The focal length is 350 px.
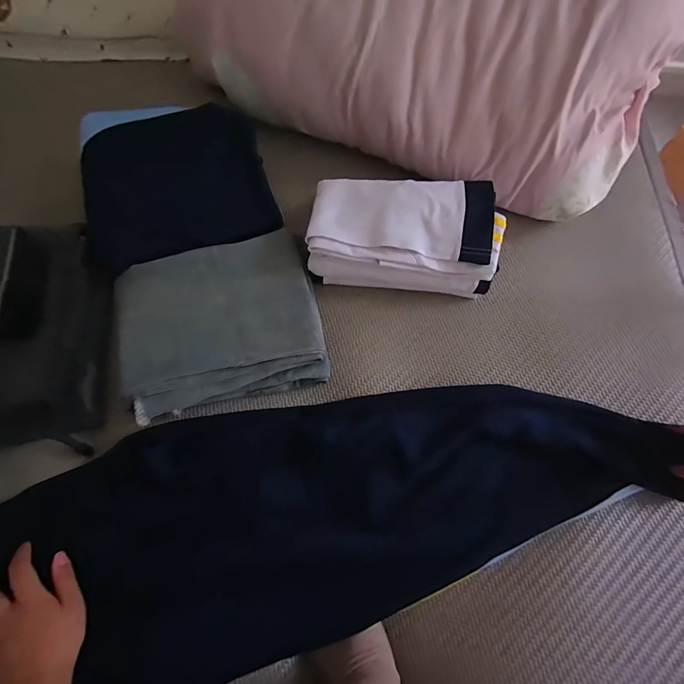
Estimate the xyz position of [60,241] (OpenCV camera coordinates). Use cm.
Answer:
(-36.7, -13.1, 45.3)

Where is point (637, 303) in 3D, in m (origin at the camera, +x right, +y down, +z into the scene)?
(0.428, -0.055, 0.503)

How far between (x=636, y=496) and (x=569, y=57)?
0.55m

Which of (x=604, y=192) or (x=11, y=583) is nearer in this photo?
(x=11, y=583)

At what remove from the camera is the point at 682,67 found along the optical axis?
1.38 metres

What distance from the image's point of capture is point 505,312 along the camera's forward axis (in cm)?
51.4

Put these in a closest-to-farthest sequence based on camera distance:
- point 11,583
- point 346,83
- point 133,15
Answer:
point 11,583, point 346,83, point 133,15

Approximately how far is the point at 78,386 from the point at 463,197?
561 millimetres

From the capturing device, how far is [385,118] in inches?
20.07

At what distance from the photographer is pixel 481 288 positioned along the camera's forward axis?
48.9 cm

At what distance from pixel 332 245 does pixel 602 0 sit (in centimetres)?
44.2

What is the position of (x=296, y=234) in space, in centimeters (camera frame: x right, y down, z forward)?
(-6.9, -16.3, 52.7)

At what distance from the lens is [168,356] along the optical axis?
0.45 metres

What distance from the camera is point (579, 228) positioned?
0.55 m

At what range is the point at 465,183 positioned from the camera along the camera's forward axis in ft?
1.58

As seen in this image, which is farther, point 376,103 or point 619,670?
point 376,103

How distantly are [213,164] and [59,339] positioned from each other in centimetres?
30.0

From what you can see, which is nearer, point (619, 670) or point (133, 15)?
point (619, 670)

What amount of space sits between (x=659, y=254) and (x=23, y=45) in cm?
122.1

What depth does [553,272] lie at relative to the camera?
52.5cm

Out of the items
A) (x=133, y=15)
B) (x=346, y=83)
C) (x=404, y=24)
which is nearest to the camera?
(x=404, y=24)

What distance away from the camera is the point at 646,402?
18.29 inches

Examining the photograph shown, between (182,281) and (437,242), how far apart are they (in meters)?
0.35
